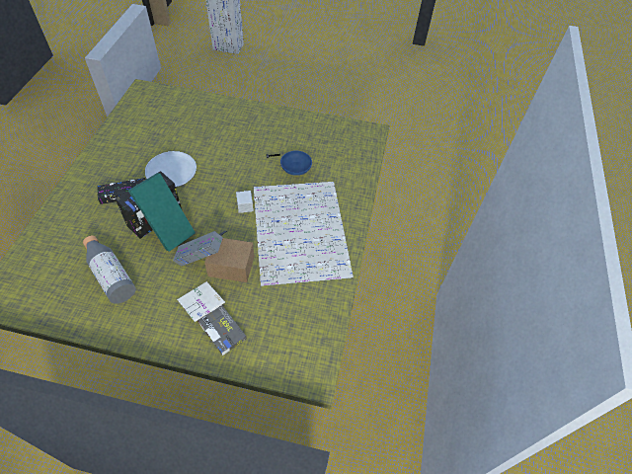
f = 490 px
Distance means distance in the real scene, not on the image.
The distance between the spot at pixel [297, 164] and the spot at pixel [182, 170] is 30 cm.
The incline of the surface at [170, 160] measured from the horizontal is 2 degrees.
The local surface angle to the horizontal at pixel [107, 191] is 1 degree.
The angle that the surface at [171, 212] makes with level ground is 56 degrees.
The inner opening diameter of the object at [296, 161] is 8 cm.
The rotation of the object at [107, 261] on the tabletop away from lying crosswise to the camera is 52 degrees.
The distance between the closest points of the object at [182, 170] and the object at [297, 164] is 22 cm.
